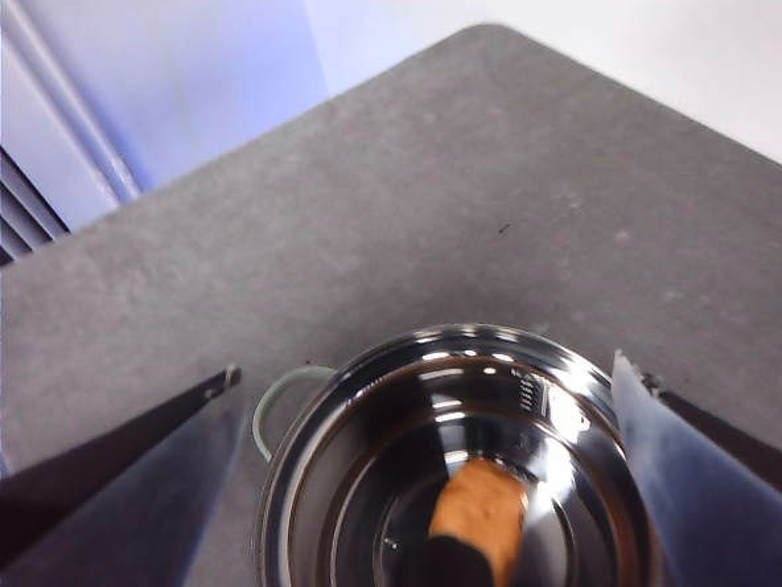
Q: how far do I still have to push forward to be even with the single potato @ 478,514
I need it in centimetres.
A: 16.2cm
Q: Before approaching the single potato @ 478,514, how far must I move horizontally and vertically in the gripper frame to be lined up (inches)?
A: right 1.1in, then down 7.6in
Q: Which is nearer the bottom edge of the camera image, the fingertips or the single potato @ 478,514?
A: the single potato @ 478,514
